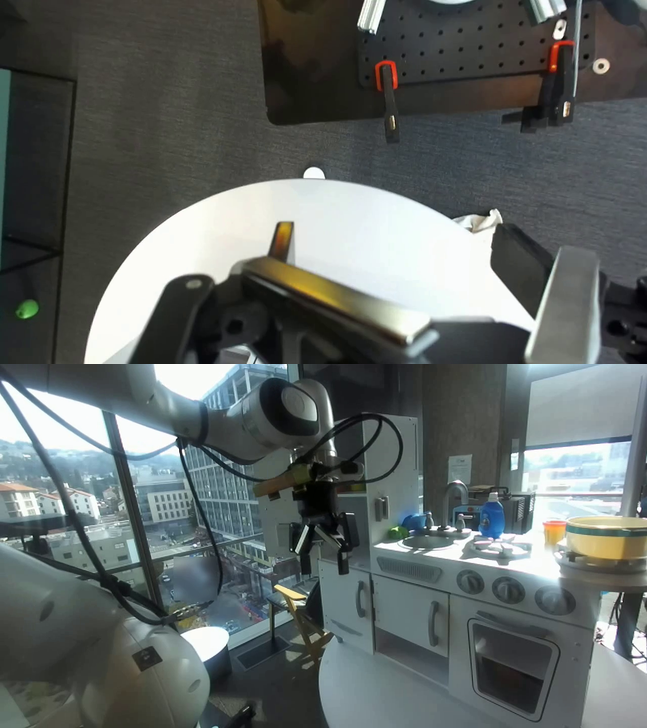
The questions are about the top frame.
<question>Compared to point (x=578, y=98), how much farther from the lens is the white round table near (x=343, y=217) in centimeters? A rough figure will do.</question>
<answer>17</answer>
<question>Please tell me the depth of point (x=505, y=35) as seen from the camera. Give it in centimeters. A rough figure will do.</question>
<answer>48</answer>
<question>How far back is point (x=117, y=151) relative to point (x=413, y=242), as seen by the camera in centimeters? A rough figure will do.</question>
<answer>92</answer>
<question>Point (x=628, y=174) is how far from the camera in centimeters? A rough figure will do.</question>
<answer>120</answer>
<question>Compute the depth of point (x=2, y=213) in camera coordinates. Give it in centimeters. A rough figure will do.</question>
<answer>159</answer>
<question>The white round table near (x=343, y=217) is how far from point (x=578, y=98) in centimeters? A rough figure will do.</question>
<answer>38</answer>
